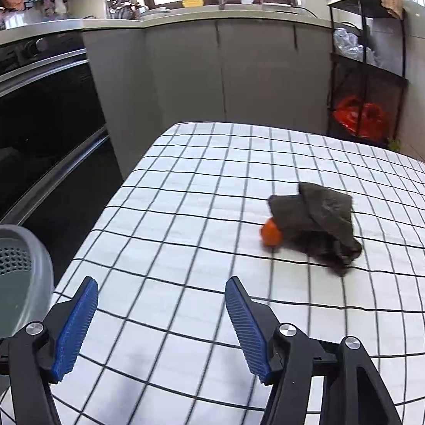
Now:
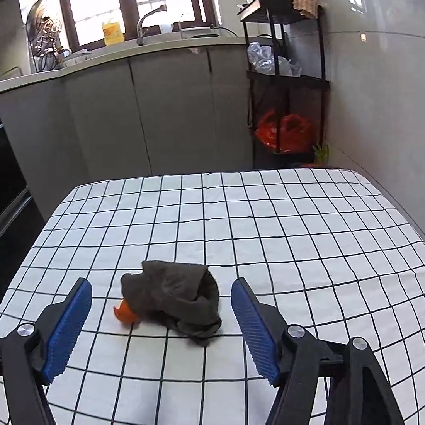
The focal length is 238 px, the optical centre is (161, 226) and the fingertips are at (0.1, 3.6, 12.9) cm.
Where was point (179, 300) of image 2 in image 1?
[340, 218]
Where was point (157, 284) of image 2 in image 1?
[314, 205]
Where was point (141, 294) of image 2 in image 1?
[291, 216]
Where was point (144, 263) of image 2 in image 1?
[301, 184]
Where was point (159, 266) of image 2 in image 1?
[315, 188]
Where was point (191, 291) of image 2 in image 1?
[347, 213]
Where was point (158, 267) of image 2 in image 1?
[314, 189]
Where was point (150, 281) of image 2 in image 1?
[303, 203]
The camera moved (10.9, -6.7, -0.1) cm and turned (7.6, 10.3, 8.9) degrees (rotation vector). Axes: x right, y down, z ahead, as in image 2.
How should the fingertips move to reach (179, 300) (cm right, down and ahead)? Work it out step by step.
Match in image 1: (340, 218)
Lens distortion: too large to triangulate
Depth by eye ≈ 19.4 cm
Right of the camera ≈ 1.5 cm
Down from the camera ≈ 6.2 cm
Offset = (right, down, depth) − fingertips = (1.5, 6.2, 19.4) − (0.1, 3.6, 12.9) = (1.4, 2.6, 6.5) cm
Would closing now pinch that exact spot? no
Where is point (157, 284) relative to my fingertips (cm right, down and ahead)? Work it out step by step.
Match in image 1: (314, 205)
Lens distortion: too large to triangulate
Depth by eye ≈ 21.0 cm
Right of the camera = (x − centre x) × depth ÷ focal length = (157 − 161) × 21.0 ÷ 238 = -0.4 cm
Down from the camera = (y − centre y) × depth ÷ focal length = (284 − 226) × 21.0 ÷ 238 = 5.1 cm
Offset = (right, down, depth) − fingertips = (-0.4, 5.1, 21.0) − (0.1, 3.6, 12.9) = (-0.5, 1.5, 8.1) cm
Would closing now pinch that exact spot? no
